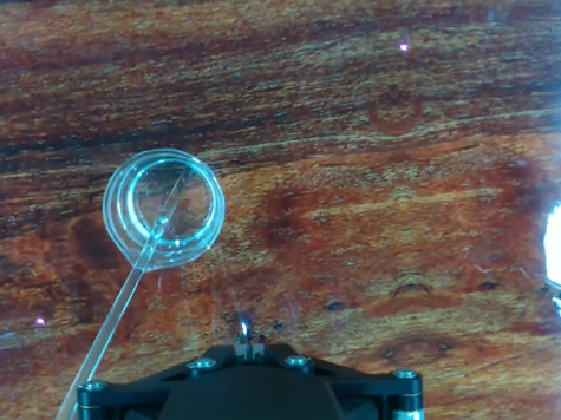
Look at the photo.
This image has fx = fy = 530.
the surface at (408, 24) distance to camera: 49.7 centimeters
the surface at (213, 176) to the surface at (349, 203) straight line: 13.1 centimeters
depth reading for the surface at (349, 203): 50.5 centimeters
